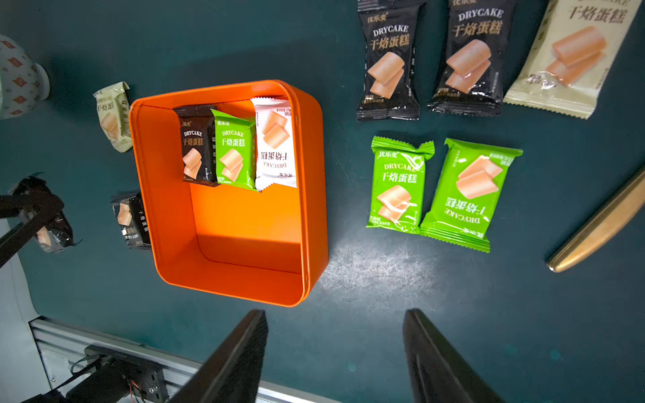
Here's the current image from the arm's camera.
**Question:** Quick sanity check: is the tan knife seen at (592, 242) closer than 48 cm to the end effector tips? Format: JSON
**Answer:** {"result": true}

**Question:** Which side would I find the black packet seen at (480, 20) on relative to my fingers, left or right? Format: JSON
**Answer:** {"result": "right"}

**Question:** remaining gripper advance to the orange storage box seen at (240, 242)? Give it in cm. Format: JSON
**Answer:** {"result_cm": 16.9}

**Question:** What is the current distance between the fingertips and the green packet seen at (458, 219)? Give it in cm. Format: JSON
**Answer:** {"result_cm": 14.6}

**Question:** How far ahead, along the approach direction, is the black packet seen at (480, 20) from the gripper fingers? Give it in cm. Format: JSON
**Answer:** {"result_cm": 13.3}

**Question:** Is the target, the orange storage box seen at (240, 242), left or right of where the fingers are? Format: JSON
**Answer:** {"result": "left"}

